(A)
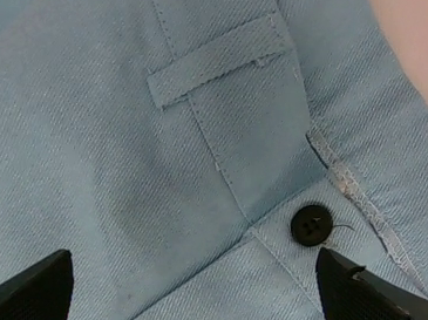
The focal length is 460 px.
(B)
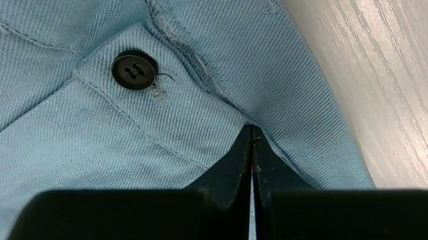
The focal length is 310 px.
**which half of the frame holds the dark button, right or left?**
left

